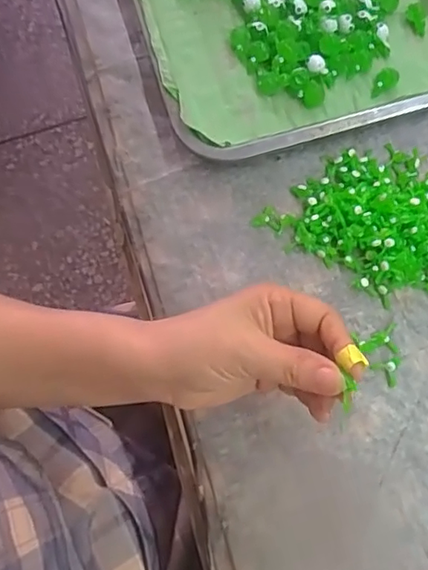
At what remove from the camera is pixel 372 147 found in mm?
397

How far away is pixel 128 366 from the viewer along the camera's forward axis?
31.5 centimetres

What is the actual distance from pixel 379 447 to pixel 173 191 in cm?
22.8

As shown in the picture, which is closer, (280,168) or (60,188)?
(280,168)

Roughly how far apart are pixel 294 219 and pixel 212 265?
66 mm

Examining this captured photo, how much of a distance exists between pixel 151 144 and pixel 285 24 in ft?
0.458

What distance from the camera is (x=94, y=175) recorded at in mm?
1262

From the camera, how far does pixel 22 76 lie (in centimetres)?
137.5

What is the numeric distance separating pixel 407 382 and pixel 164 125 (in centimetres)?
25.8

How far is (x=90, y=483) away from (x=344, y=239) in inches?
9.76

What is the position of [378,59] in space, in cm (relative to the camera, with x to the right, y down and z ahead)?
(13.1, -18.0, 41.1)

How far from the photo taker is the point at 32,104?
4.370 ft

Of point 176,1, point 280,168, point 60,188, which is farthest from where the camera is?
point 60,188

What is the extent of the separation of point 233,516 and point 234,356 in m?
0.123

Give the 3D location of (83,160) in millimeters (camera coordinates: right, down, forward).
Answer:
(-276, -281, 1271)

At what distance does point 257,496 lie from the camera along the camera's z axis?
0.350 meters

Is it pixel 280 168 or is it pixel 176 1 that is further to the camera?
pixel 176 1

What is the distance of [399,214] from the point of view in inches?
14.31

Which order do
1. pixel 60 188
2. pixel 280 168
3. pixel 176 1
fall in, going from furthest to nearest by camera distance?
pixel 60 188
pixel 176 1
pixel 280 168

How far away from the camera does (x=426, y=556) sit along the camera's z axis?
1.073 feet

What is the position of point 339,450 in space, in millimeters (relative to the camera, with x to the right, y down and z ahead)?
(82, 105, 351)

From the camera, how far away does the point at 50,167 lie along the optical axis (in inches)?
50.71
